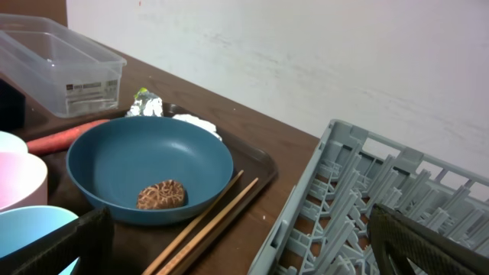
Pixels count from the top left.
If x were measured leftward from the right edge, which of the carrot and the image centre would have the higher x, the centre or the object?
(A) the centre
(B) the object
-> (B)
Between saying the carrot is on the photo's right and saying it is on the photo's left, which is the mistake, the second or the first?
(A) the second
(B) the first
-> (B)
